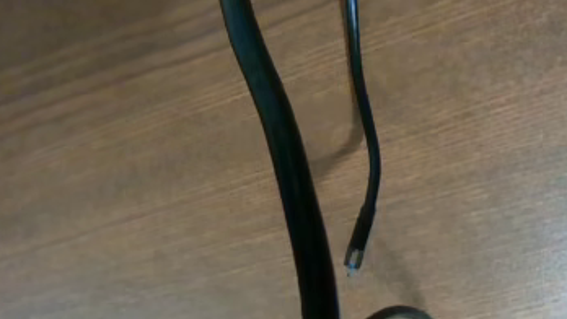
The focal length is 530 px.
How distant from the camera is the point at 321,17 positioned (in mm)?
274

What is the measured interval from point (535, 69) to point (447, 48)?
0.044m

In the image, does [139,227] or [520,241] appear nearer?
[520,241]

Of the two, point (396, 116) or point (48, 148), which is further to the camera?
point (48, 148)

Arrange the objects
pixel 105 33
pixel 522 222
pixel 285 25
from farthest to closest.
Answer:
pixel 105 33, pixel 285 25, pixel 522 222

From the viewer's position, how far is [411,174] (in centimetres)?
27.1

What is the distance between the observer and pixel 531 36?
0.247 m

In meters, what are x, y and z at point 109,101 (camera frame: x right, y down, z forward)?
(-0.098, -0.033, 0.312)

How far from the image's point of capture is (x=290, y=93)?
0.928 ft

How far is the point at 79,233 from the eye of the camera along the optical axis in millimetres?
329

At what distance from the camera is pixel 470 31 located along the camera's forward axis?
0.836 ft

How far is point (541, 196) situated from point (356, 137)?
98 millimetres

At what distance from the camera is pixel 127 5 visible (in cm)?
30.2

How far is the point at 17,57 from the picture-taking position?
0.325 metres

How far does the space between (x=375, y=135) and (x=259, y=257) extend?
95 millimetres

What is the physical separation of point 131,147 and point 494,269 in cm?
21.2

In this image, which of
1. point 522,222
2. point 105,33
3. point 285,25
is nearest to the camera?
point 522,222

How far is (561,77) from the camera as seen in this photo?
246 millimetres

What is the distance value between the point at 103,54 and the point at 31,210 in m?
0.108

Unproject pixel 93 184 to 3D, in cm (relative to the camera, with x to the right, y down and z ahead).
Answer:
(-11.1, 1.5, 32.2)

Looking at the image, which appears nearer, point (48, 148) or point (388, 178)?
point (388, 178)

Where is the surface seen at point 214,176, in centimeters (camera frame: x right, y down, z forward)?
(-3.8, 1.0, 30.1)

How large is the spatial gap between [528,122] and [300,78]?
118 mm
